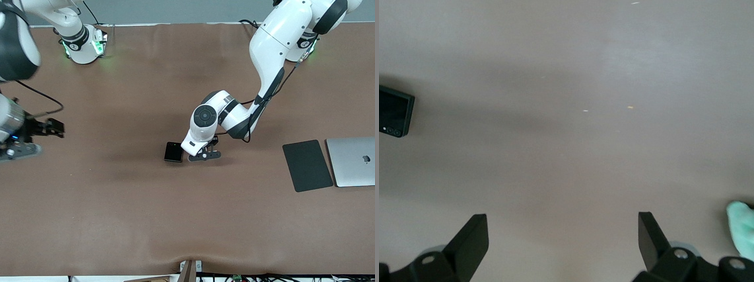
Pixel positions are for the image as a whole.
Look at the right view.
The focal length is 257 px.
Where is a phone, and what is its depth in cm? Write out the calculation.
Pixel: (391, 110)
Opposite edges: (383, 133), (393, 89)
Span in the image = sqrt((393 - 383)^2 + (133 - 89)^2) = 45 px
Actual span: about 8.7 cm
Distance from the camera = focal length * actual span / span in the image = 257 * 8.7 / 45 = 49.7 cm
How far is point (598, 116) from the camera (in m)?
0.477
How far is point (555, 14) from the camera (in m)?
0.438
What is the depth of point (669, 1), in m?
0.429
